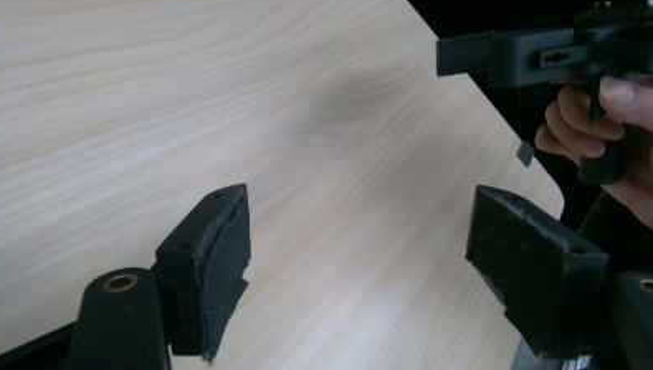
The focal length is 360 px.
Say how far the point at [296, 45] is from the point at [174, 14]. (Unit: cm) Format: JSON
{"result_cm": 10.4}
Could you check which is nearer to the camera, the point at [296, 45] or the point at [174, 14]? Format: JSON
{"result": "point at [174, 14]"}
In this image, is the point at [599, 134] over 30 cm away from the camera? Format: JSON
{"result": false}
how far away is the point at [283, 65] from the camera in this shot
(Unit: cm) Format: JSON
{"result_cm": 30.7}
distance from camera to the point at [478, 251] in cm? Format: JSON
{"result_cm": 9.3}
How much distance separates the camera from the point at [151, 256] in cm? Format: JSON
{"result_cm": 19.2}
In this picture, how far from the camera is the point at [303, 294] in cm? Format: JSON
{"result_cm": 22.8}
